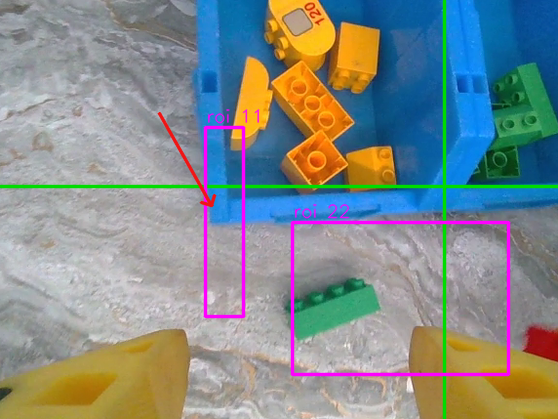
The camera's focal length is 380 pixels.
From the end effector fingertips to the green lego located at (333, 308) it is 18 centimeters.
